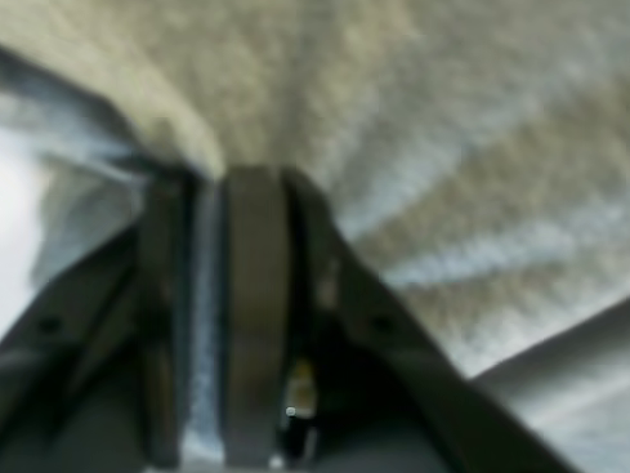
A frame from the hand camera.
Input: Estimate the camera's range to the point at (286, 293). Use meters.
Output: 0.094 meters.
Input: Estimate the camera's range to the point at (450, 387). Use meters.
Output: 0.076 meters.
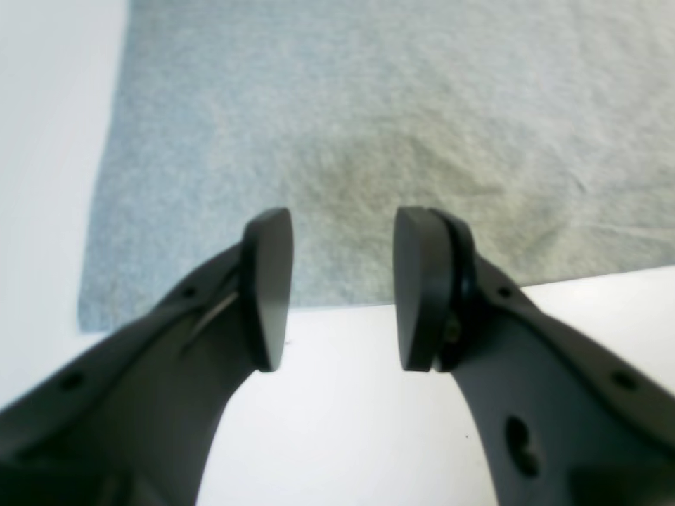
Input: Estimate the camera's range to the point at (19, 353). Use meters.
Output: 0.238 meters.
Input: Estimate the camera's range to the point at (253, 388). Use meters.
Output: 0.215 meters.
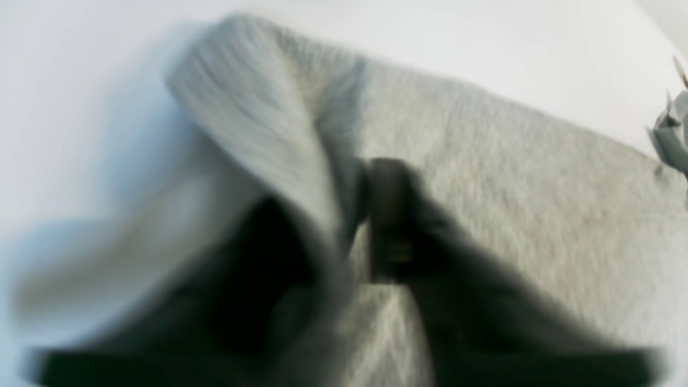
Input: Estimate the camera's range to the point at (59, 179). Use meters.
Output: 0.090 meters.
Input: Estimate the camera's range to the point at (143, 127). Use meters.
Output: 0.102 meters.
